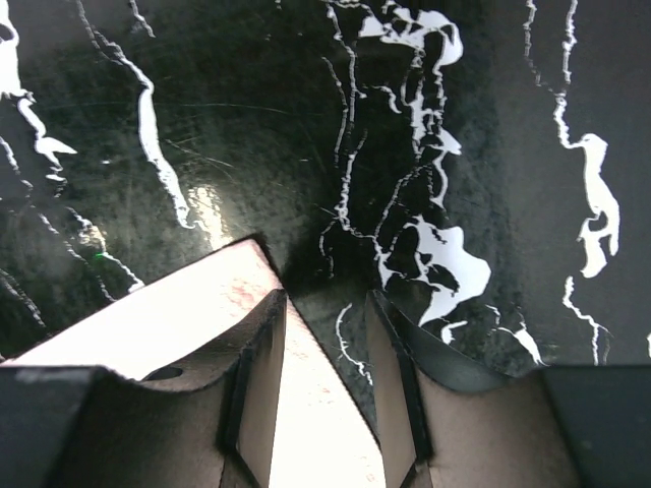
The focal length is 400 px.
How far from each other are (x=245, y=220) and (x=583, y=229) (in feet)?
0.395

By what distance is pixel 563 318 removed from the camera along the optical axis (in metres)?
0.153

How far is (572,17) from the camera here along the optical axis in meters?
0.116

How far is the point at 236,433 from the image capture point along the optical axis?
72 millimetres

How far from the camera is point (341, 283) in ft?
0.499

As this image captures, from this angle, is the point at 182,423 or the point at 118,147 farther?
the point at 118,147

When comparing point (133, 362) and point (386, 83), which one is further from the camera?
point (133, 362)

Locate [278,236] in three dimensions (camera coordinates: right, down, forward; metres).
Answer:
(-0.019, -0.004, 0.146)

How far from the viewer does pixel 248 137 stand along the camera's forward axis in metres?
0.133

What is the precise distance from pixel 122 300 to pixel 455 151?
0.456ft

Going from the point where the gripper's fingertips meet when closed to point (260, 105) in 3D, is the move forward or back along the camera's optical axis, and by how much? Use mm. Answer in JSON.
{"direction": "back", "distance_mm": 20}

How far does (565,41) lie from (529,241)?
0.212 feet

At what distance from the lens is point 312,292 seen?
154 millimetres

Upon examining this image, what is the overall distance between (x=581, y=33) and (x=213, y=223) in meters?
0.133

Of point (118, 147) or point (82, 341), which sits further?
point (82, 341)

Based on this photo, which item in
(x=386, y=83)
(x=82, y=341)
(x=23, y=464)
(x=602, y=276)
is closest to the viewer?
(x=23, y=464)

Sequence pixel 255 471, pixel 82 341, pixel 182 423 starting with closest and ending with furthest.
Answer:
pixel 182 423 < pixel 255 471 < pixel 82 341

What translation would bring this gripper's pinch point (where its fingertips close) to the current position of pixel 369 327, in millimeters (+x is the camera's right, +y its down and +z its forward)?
(16, 9, -9)

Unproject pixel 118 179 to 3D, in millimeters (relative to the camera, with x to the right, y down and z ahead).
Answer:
(-75, -25, 141)

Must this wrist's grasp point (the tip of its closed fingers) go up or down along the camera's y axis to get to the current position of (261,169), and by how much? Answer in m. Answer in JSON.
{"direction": "up", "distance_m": 0.047}

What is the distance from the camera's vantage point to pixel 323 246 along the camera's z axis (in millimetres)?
147

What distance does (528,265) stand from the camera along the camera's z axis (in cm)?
14.6

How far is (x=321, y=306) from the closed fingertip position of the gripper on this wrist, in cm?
0.8

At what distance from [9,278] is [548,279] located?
21.1 cm

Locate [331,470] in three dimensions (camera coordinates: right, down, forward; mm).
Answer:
(1, 106, 189)

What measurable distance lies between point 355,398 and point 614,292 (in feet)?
0.361

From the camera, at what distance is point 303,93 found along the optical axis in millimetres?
128
